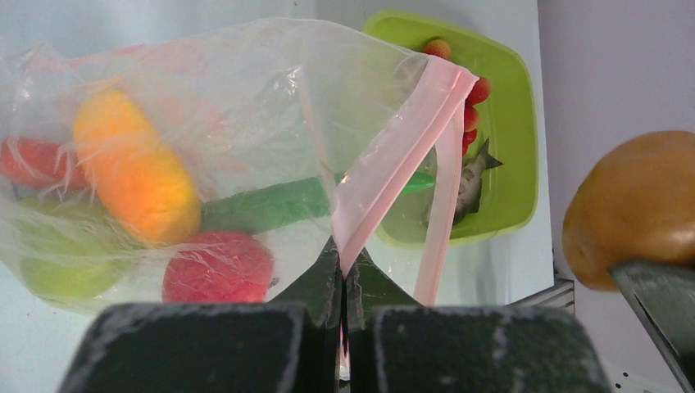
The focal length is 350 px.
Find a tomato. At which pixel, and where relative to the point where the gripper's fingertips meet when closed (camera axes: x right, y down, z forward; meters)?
[217,265], offset (-0.112, 0.040, 0.151)

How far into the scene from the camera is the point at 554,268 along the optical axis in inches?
30.80

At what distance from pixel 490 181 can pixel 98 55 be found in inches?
22.22

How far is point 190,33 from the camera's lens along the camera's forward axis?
1.140 ft

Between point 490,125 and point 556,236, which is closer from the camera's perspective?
point 490,125

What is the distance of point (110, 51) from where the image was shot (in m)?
0.309

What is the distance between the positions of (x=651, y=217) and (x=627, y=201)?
13mm

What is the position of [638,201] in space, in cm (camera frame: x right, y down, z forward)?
(13.8, 0.2, 16.7)

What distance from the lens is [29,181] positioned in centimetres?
27.4

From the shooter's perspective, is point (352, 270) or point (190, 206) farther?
point (190, 206)

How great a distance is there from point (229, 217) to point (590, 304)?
811mm

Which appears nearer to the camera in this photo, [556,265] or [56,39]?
[56,39]

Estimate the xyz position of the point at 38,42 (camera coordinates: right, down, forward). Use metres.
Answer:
(-0.251, -0.125, 0.281)

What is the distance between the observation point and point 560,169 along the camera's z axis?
0.793 m

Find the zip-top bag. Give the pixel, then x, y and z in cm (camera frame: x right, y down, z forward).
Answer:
(247,66), at (-10.7, -13.5, 36.4)

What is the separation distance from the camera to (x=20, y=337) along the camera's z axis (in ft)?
0.888

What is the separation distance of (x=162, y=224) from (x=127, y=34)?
178mm

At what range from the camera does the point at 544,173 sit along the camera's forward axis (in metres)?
0.743

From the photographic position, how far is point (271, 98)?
36.1 centimetres
